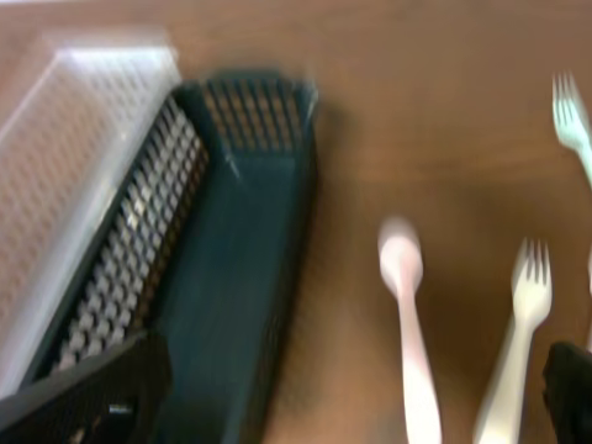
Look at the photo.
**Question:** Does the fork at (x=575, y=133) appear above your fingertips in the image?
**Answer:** Yes

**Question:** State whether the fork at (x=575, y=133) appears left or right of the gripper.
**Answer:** Right

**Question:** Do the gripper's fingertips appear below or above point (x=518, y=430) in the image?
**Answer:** Above

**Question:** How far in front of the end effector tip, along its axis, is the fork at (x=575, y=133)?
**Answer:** ~29.2 centimetres

